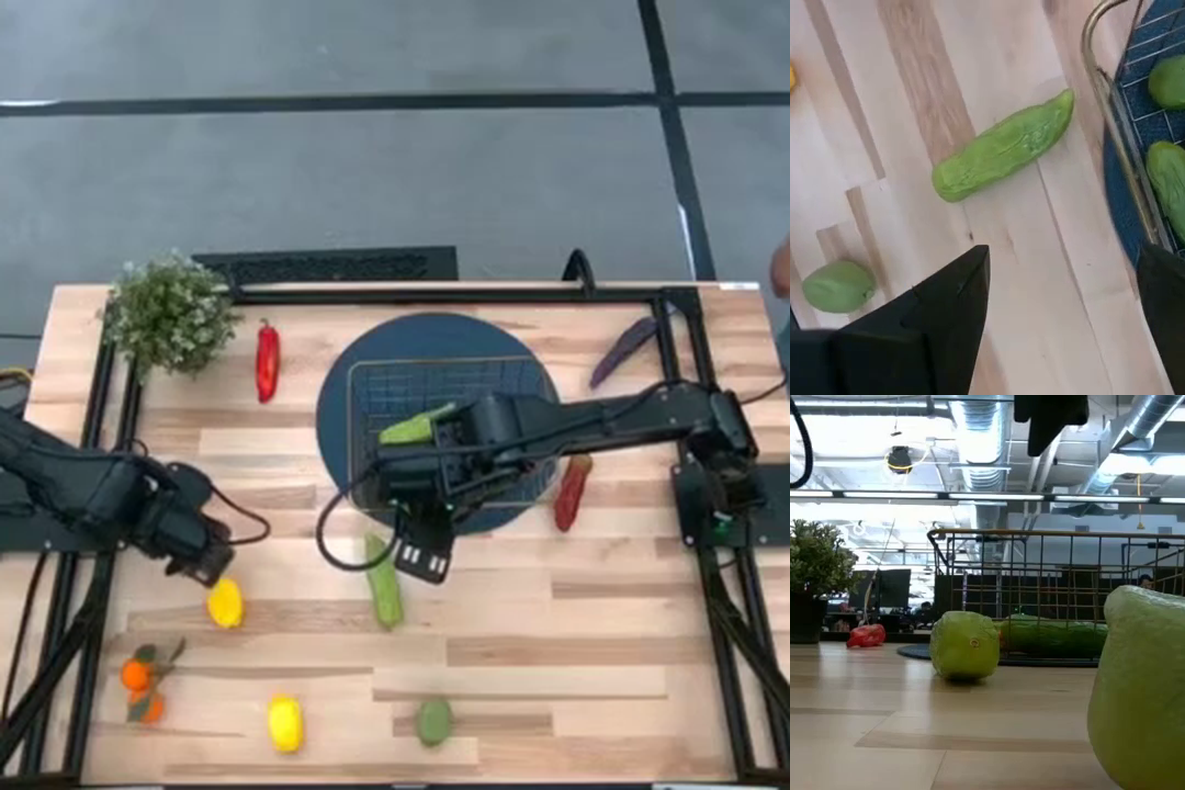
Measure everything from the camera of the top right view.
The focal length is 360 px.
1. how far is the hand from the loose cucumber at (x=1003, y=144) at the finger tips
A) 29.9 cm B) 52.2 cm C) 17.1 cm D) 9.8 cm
C
